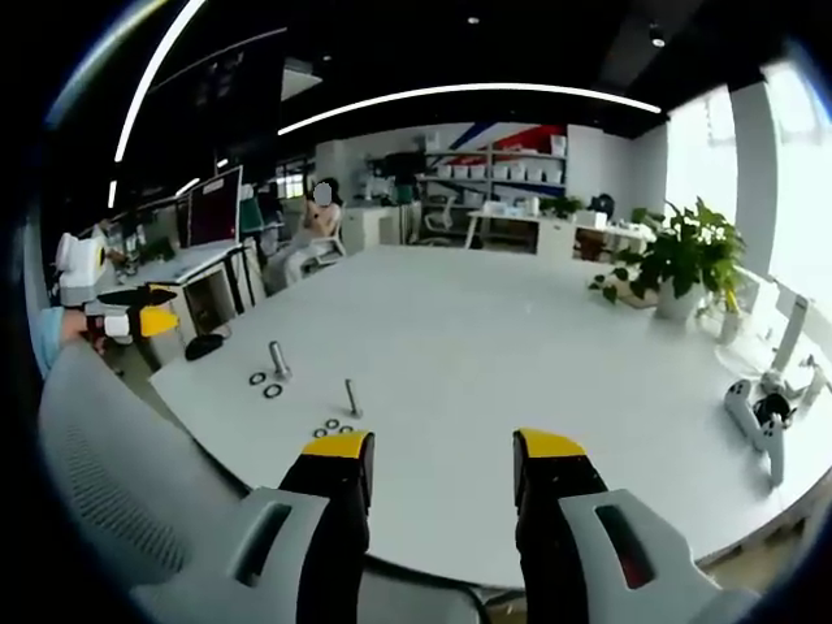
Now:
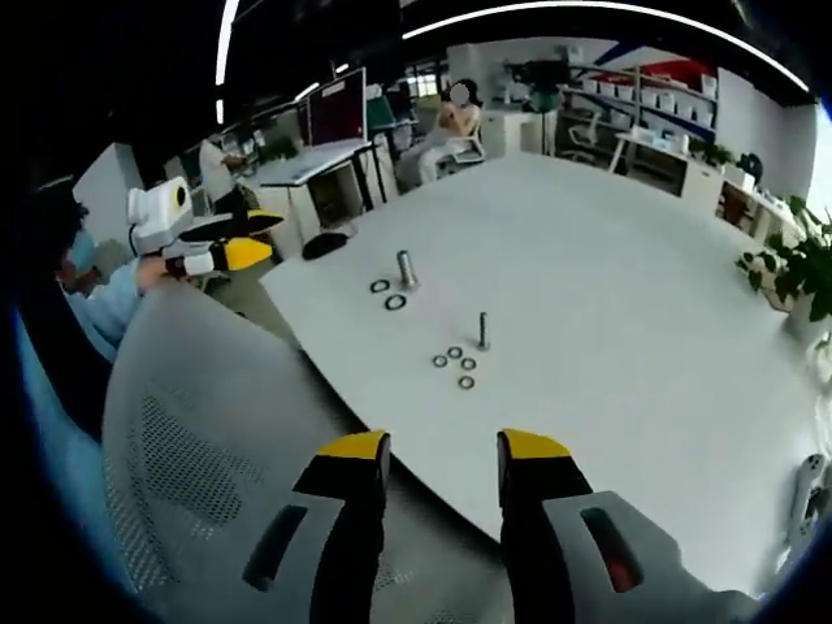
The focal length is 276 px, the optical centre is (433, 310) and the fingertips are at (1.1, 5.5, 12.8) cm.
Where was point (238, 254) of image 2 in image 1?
[150, 320]
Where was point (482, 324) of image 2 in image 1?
[349, 391]
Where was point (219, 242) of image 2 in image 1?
[134, 307]
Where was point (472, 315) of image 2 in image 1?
[341, 387]
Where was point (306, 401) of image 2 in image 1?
[207, 481]
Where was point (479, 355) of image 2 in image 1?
[354, 422]
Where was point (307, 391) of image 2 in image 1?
[207, 474]
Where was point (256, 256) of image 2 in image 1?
[165, 325]
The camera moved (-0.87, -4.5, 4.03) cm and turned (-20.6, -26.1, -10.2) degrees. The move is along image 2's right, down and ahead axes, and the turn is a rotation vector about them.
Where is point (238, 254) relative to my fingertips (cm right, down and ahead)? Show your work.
In image 1: (150, 320)
Lens distortion: too large to triangulate
Depth by eye ~ 21.2 cm
Right of the camera ~ -18.8 cm
Down from the camera ~ -5.4 cm
Offset = (right, down, depth) - fingertips = (-18.8, -5.4, 21.2) - (1.1, 5.5, 12.8) = (-19.9, -10.9, 8.4) cm
Would the fingertips close on that exact spot? no
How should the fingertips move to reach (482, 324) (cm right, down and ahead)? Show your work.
In image 1: (349, 391)
Lens distortion: too large to triangulate
Depth by eye ~ 31.3 cm
Right of the camera = (x - centre x) * depth / focal length = (482 - 433) * 31.3 / 276 = 5.6 cm
Down from the camera = (y - centre y) * depth / focal length = (324 - 310) * 31.3 / 276 = 1.6 cm
Offset = (right, down, depth) - fingertips = (5.6, 1.6, 31.3) - (1.1, 5.5, 12.8) = (4.5, -3.9, 18.5) cm
Would the fingertips close on that exact spot? no
